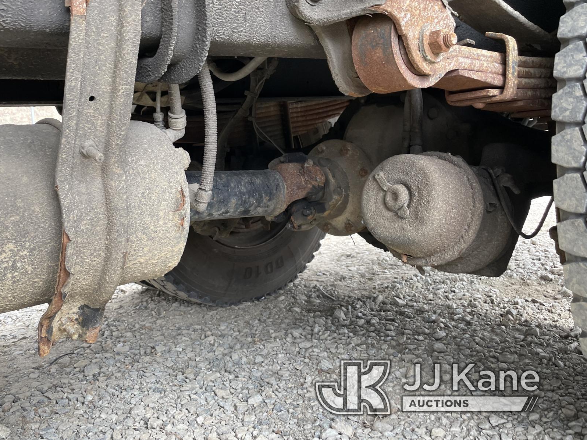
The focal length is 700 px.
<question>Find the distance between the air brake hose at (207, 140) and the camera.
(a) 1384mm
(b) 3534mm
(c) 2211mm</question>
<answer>a</answer>
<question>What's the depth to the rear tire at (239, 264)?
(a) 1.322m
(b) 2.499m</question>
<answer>b</answer>
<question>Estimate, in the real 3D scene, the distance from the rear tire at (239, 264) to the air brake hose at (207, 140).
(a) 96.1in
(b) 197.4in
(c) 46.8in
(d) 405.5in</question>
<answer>c</answer>
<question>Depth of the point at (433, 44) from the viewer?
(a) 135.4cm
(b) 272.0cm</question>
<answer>a</answer>
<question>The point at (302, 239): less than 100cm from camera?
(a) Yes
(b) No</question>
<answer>b</answer>
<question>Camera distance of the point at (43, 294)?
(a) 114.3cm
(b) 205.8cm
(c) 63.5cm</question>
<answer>a</answer>
